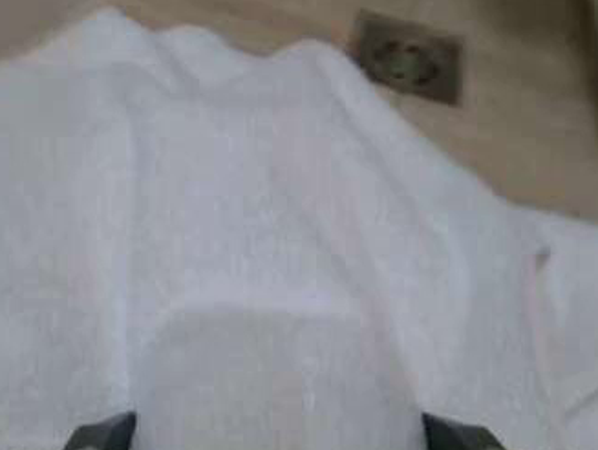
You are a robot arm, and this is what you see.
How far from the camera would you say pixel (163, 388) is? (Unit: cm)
23.4 cm
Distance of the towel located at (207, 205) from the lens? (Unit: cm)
28.4 cm
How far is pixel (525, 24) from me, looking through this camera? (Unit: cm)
61.6 cm
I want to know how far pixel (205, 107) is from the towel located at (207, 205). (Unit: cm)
5.6 cm
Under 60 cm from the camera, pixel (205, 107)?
Yes
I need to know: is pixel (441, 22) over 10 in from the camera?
Yes
